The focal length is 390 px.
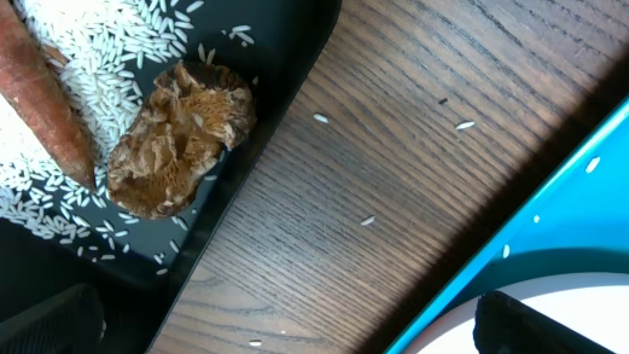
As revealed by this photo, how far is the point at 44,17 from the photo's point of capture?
14.0cm

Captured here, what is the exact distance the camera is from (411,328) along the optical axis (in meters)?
0.174

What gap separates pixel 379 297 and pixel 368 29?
0.122m

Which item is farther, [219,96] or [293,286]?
[293,286]

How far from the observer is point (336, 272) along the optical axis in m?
0.187

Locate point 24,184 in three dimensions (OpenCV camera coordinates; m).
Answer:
(-0.133, 0.003, 0.171)

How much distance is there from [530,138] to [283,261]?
4.59 inches

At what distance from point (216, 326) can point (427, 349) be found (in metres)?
0.105

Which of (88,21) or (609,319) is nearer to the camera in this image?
(88,21)

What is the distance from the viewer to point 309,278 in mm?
189

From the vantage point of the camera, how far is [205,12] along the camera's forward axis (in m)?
0.140

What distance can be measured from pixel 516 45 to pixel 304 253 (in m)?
0.119

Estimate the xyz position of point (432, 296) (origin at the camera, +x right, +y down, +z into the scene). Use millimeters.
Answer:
(55, 56, 189)

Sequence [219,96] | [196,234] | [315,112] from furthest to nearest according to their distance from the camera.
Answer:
[196,234], [315,112], [219,96]

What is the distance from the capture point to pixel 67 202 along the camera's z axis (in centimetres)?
17.4

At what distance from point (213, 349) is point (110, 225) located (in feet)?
0.289

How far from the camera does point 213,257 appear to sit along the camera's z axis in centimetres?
18.7

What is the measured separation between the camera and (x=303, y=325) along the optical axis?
0.658 ft

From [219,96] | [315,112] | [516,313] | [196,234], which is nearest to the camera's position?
[516,313]

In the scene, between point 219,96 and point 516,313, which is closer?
point 516,313

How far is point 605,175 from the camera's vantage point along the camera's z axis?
158 millimetres

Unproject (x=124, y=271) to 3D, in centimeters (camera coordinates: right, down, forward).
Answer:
(-9.4, 4.6, 18.8)
